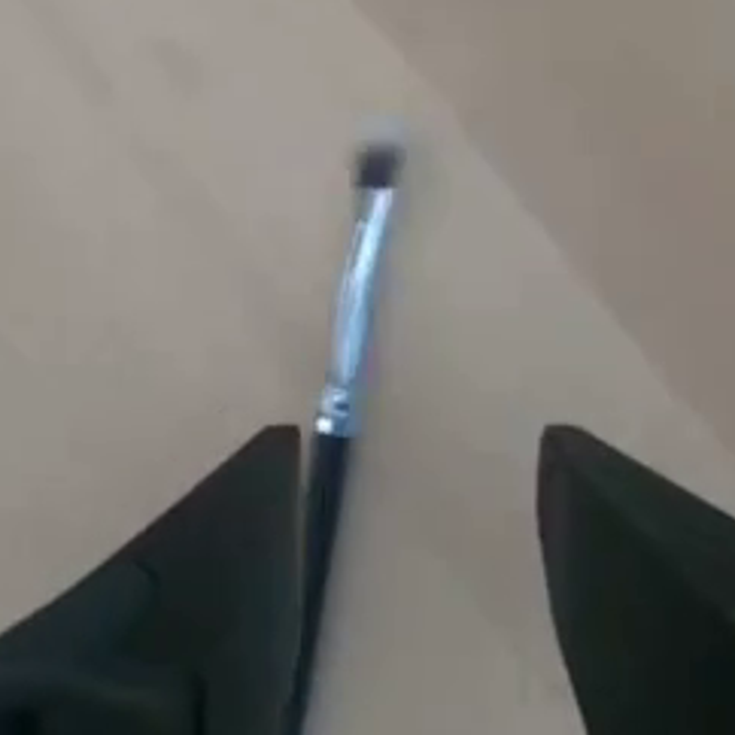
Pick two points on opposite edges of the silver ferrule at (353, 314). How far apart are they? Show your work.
Physical size ≈ 3.9 cm
Edges: (334, 435), (374, 189)
Size in the image = √((374 - 334)² + (435 - 189)²) = 249 px
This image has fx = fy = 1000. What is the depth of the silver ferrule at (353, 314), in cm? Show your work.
Distance from the camera = focal length × physical size / size in the image = 1000 × 3.9 / 249 = 15.7 cm
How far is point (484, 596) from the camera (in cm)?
15.5
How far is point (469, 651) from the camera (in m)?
0.155
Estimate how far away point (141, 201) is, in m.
0.161
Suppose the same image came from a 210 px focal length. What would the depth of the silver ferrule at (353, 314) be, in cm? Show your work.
Distance from the camera = focal length × physical size / size in the image = 210 × 3.9 / 249 = 3.3 cm
